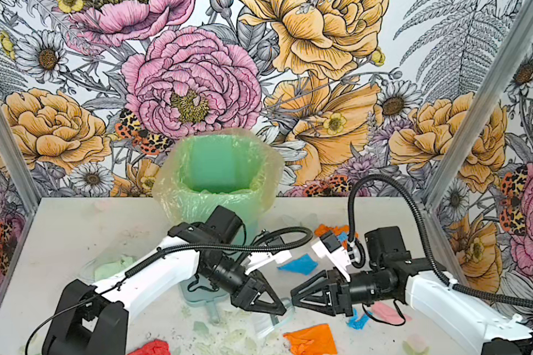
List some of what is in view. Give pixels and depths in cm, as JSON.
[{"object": "grey-green plastic dustpan", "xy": [198, 289], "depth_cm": 78.1}, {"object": "large orange crumpled paper", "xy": [320, 231], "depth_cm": 114.3}, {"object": "black corrugated right cable", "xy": [455, 285], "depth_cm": 58.4}, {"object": "blue crumpled paper", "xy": [304, 264], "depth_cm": 108.2}, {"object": "green plastic trash bin", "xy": [240, 173], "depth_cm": 109.2}, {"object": "orange folded paper", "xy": [310, 344], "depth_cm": 91.3}]
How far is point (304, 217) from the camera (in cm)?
119.6
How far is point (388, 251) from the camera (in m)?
0.73
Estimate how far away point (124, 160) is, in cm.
115.8
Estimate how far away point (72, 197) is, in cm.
124.3
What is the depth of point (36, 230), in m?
1.15
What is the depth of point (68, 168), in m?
1.17
